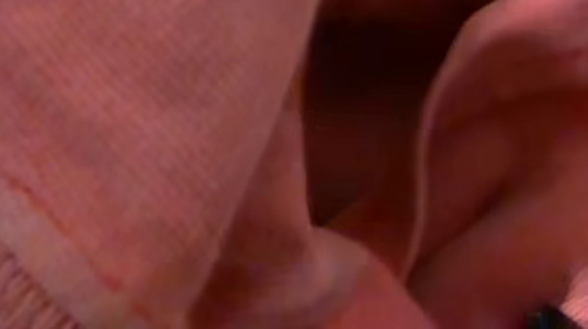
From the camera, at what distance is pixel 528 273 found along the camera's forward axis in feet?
0.30

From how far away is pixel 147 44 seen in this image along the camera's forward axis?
6.7 cm

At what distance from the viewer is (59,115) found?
65 mm

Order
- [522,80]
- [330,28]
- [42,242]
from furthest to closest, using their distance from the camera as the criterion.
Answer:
[330,28], [522,80], [42,242]

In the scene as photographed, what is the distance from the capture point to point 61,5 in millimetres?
67

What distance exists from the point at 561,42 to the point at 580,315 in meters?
0.04

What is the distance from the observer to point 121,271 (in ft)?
0.21

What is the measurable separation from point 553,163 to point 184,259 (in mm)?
56

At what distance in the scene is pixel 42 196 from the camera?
0.06 m

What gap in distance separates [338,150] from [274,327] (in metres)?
0.06

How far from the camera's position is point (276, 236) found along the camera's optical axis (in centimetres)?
7.5

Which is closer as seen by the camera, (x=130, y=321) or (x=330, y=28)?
(x=130, y=321)

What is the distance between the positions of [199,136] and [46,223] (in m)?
0.01

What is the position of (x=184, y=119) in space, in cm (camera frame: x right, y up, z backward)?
(-1.0, 0.4, -6.7)

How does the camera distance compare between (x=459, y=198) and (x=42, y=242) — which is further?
(x=459, y=198)

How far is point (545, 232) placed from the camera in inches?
3.64

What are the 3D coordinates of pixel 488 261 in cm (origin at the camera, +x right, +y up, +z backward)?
(2.8, -1.4, -9.6)

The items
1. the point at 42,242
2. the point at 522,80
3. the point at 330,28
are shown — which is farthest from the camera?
the point at 330,28

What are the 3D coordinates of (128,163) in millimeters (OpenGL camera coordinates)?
(-15, 0, -65)

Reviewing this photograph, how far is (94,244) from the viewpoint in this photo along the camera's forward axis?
0.208ft

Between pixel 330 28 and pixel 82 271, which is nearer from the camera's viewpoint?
pixel 82 271
